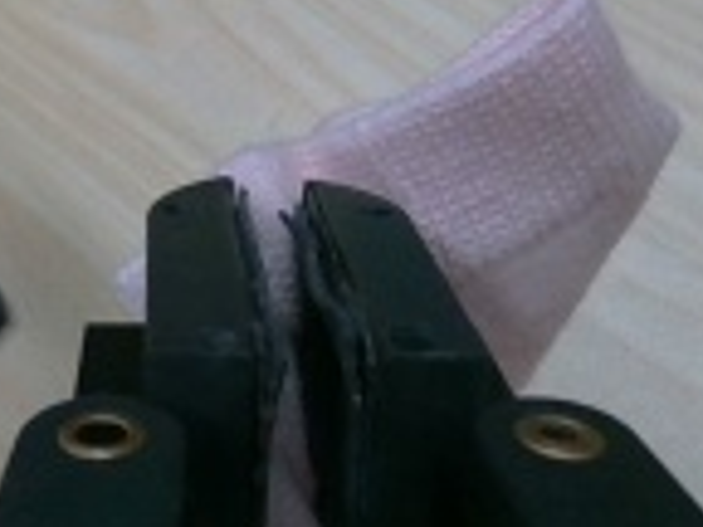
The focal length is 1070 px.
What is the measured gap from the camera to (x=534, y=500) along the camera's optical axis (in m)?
0.066

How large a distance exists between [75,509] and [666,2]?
202 mm

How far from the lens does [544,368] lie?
0.650 feet

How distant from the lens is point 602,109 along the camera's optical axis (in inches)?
4.24

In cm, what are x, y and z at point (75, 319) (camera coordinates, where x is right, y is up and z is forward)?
(-5.6, -1.2, 21.2)

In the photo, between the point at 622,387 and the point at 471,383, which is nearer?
the point at 471,383

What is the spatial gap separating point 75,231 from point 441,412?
0.529 ft

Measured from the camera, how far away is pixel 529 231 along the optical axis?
0.111 m

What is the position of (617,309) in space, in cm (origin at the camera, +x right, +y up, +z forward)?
(4.7, -0.8, 20.2)

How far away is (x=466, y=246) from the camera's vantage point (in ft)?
0.359

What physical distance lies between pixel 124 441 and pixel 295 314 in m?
0.030

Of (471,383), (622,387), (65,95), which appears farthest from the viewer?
(65,95)

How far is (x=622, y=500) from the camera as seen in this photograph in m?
0.066

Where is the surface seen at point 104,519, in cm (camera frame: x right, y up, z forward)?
(-1.4, -1.5, 6.0)

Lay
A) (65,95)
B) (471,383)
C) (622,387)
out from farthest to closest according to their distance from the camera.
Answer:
(65,95), (622,387), (471,383)

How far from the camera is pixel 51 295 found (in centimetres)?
21.5

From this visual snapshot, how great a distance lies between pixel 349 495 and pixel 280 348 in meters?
0.019

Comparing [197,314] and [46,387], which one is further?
[46,387]

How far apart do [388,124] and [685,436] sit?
0.109 metres

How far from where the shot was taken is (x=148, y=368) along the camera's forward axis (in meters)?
0.073

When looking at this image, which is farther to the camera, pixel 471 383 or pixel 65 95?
pixel 65 95

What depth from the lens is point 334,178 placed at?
0.338ft
